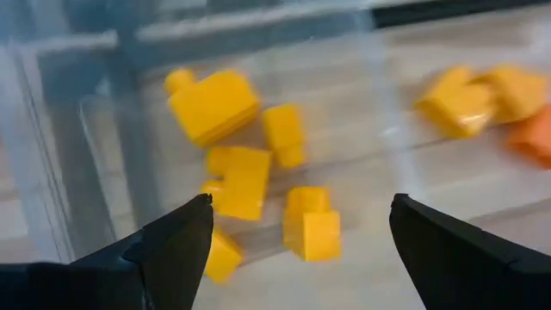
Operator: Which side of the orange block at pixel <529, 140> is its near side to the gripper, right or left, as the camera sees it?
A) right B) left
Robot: B
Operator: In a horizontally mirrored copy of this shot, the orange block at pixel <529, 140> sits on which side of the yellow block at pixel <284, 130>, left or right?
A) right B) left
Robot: B
